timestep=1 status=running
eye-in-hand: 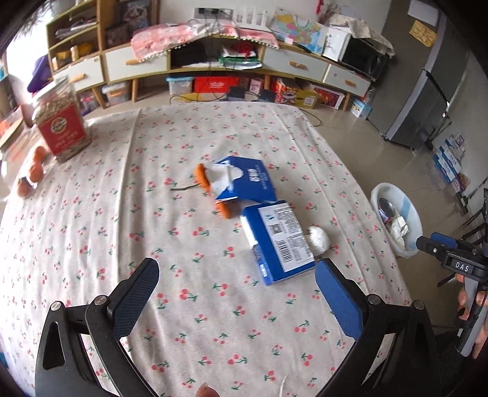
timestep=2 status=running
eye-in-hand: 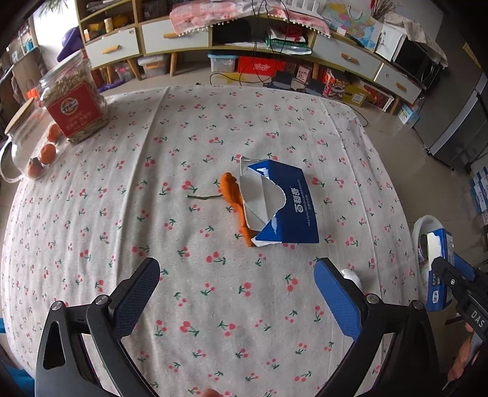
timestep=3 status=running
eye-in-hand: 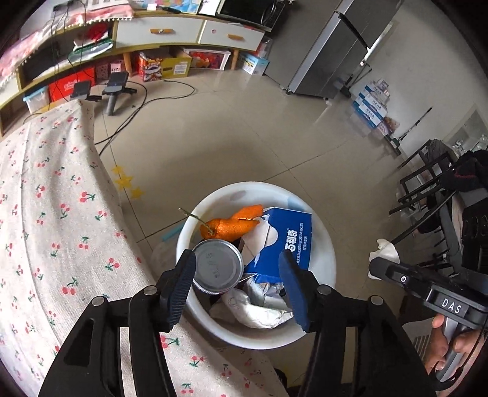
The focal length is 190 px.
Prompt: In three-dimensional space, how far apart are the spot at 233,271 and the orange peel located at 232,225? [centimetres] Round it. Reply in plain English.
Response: About 5 centimetres apart.

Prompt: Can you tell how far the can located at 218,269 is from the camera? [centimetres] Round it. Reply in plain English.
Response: 16 centimetres or so.

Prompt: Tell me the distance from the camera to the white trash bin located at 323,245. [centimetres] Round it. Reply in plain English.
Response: Roughly 23 centimetres from the viewpoint.

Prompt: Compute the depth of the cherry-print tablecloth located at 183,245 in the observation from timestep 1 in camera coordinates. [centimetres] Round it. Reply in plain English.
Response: It's about 20 centimetres away.

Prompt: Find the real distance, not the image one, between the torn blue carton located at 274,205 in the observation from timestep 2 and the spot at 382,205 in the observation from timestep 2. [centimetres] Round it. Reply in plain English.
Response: Around 19 centimetres.

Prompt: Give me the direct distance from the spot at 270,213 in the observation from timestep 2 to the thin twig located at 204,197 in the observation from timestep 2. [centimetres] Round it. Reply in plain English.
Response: That's roughly 8 centimetres.

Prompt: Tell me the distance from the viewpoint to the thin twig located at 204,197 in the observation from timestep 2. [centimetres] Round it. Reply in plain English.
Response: Estimated at 20 centimetres.

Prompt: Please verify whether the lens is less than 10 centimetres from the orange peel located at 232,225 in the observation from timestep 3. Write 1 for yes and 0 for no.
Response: 0

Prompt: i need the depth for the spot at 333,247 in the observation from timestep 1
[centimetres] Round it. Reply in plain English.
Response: 23 centimetres, roughly.

